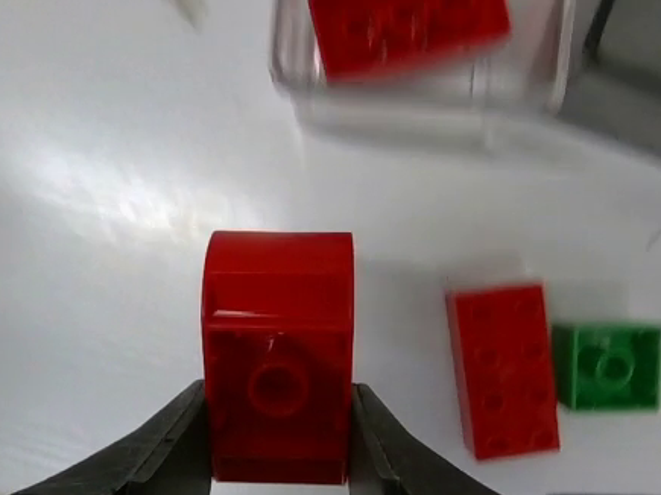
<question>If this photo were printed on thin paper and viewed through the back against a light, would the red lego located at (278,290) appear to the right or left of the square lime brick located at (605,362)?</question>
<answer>Right.</answer>
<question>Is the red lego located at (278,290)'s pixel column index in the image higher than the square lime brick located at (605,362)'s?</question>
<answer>No.</answer>
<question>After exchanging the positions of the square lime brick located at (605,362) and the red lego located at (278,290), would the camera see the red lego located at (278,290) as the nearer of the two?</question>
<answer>No.</answer>
